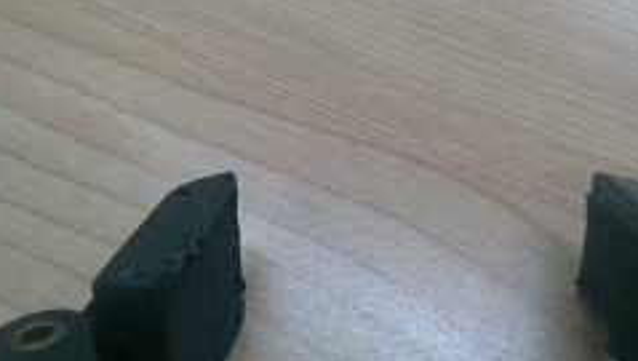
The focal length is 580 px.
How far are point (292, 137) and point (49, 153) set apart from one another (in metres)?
0.05

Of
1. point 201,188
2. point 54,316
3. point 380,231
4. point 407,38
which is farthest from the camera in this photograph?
point 407,38

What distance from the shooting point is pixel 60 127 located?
0.432 ft

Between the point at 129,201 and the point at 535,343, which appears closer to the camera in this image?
the point at 535,343

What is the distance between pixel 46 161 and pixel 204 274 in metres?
0.07

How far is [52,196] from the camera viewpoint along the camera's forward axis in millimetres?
123

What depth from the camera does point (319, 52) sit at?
0.14m

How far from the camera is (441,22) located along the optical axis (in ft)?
0.46

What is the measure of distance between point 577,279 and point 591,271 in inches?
0.49

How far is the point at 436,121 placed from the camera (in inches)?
4.94

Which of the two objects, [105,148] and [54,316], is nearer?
[54,316]

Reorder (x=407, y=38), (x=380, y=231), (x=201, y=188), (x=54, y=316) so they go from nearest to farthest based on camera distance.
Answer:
1. (x=54, y=316)
2. (x=201, y=188)
3. (x=380, y=231)
4. (x=407, y=38)

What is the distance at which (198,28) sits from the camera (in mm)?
144

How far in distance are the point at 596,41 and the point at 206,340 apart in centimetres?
11.2

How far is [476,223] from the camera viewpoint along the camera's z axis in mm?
113

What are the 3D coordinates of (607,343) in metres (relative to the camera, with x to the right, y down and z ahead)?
(0.049, 0.028, 0.095)

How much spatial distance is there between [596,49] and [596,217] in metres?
0.07

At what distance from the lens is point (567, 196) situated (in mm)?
114

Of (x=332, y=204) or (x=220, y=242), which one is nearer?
(x=220, y=242)

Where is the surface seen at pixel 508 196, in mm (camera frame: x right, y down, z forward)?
(39, 3, 115)

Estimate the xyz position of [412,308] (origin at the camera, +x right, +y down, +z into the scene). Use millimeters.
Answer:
(17, 23, 105)

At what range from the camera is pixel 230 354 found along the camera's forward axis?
10.4cm

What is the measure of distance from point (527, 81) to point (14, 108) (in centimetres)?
11.6
